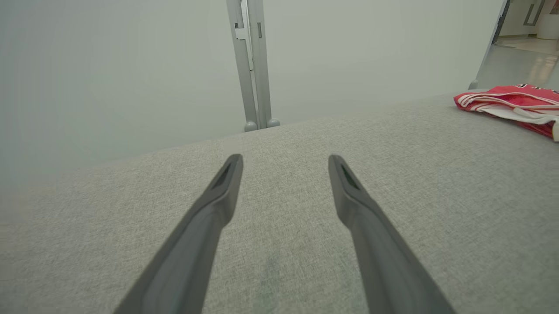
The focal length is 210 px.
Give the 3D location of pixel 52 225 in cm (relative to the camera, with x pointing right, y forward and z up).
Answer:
(-20.4, 18.3, -6.8)

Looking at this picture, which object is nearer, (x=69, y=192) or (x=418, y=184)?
(x=418, y=184)

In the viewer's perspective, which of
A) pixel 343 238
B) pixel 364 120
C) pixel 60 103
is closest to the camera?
pixel 343 238

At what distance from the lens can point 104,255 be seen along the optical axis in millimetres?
154

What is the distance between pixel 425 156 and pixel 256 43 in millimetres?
466

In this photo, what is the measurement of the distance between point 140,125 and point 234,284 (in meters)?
0.558

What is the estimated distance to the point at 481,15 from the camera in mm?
709

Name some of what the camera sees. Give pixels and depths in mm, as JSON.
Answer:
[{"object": "garment", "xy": [511, 107], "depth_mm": 293}, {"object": "grey metal post", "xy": [251, 65], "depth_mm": 570}]

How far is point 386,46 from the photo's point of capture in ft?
2.133

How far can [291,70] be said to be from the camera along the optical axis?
0.597 m

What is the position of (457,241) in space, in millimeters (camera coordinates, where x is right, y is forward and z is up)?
(126, 147, -65)

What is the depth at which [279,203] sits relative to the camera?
18.6 cm

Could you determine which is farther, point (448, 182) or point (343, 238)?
point (448, 182)

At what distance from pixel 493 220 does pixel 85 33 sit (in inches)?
27.48

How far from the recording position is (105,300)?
127 mm

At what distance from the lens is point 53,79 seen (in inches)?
17.50

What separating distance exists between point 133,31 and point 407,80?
0.823 metres

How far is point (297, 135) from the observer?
0.976 feet
